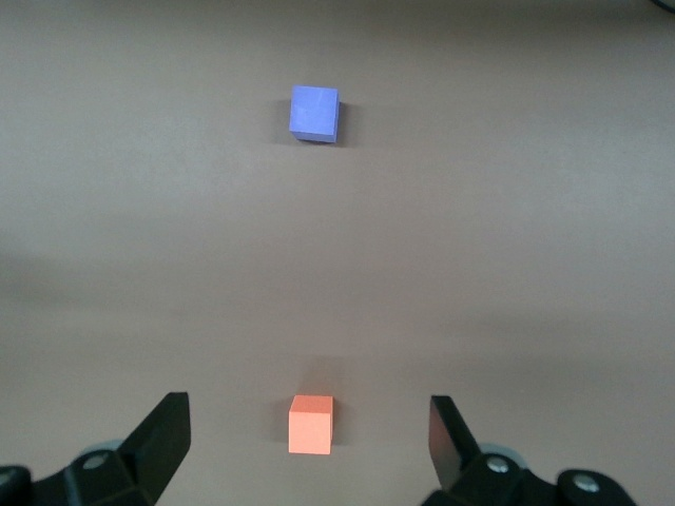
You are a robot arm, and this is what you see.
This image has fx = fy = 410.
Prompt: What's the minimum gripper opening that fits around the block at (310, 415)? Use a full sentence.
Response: The real-world width of the block at (310, 415) is close to 2.4 inches.

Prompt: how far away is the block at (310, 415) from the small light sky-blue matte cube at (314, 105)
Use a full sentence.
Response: From the small light sky-blue matte cube at (314, 105) to the block at (310, 415) it is 17.1 inches.

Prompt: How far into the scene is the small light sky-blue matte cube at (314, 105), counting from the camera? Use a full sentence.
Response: Along the camera's viewing axis, the small light sky-blue matte cube at (314, 105) is 21.3 inches out.

